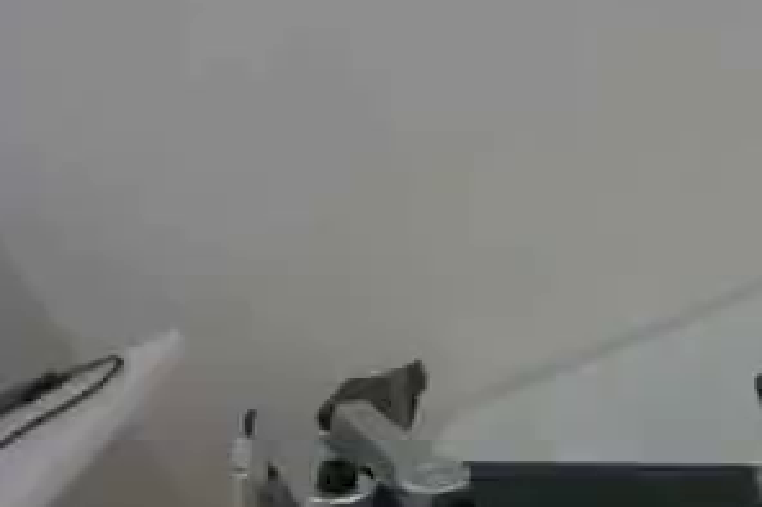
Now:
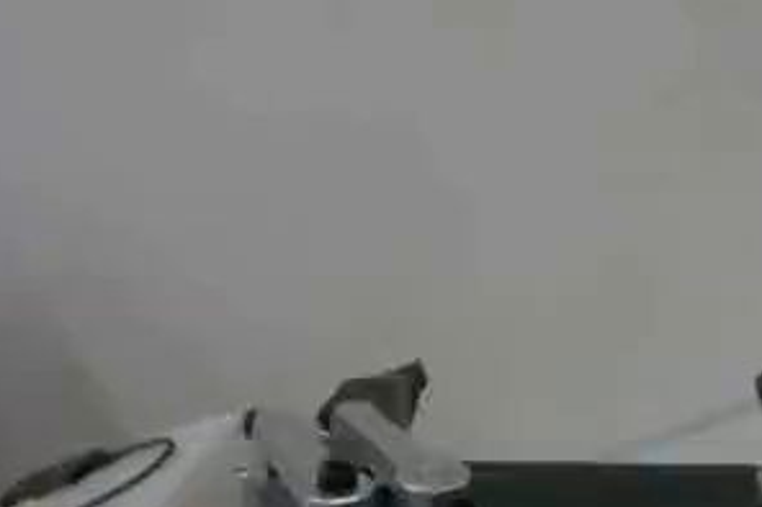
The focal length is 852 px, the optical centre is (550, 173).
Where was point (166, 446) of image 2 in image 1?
[114, 363]
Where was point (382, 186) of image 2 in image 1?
[322, 107]
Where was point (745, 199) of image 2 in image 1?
[680, 111]
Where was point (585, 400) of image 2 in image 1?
[531, 313]
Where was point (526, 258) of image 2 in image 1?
[468, 175]
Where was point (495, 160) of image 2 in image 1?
[434, 78]
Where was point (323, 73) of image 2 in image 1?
out of view
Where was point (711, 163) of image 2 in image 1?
[646, 76]
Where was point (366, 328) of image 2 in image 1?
[314, 249]
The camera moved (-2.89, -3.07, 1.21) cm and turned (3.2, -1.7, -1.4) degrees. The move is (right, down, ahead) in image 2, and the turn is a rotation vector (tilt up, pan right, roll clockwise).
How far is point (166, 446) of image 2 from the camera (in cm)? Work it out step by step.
In image 1: (114, 363)
Lens distortion: small
Corrected for the turn = (114, 363) rotated by (-3.2, 1.7, 1.4) degrees = (135, 400)
Shift in y = 400 - 446 = -46 px
Pixels from centre = 400 - 173 = 227 px
Depth = (focal length * move down - pixels from centre * move ahead) / shift = (852 * (-3.07) - 227 * 1.21) / (-46) = (-2615.64 - 274.67) / (-46) = -2890.31 / (-46) = 62.8 cm
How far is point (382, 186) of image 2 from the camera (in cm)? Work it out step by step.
In image 1: (322, 107)
Lens distortion: small
Corrected for the turn = (322, 107) rotated by (-3.2, 1.7, 1.4) degrees = (351, 150)
Shift in y = 150 - 186 = -36 px
Pixels from centre = 150 - 173 = -23 px
Depth = (focal length * move down - pixels from centre * move ahead) / shift = (852 * (-3.07) - (-23) * 1.21) / (-36) = (-2615.64 - (-27.83)) / (-36) = -2587.81 / (-36) = 71.9 cm
